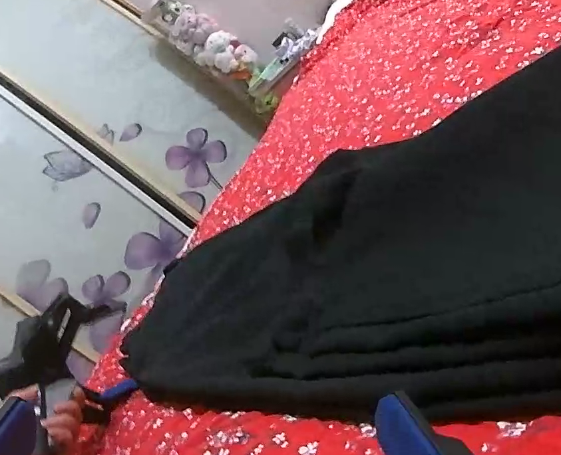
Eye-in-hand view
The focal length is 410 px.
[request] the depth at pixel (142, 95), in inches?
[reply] roughly 80.0in
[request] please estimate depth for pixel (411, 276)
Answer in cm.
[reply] roughly 20.4cm
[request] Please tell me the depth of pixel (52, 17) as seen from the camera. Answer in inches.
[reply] roughly 72.8in
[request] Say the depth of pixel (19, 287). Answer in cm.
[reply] roughly 141.0cm
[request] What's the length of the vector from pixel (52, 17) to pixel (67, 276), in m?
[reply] roughly 1.515m
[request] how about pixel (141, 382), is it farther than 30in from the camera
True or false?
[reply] false
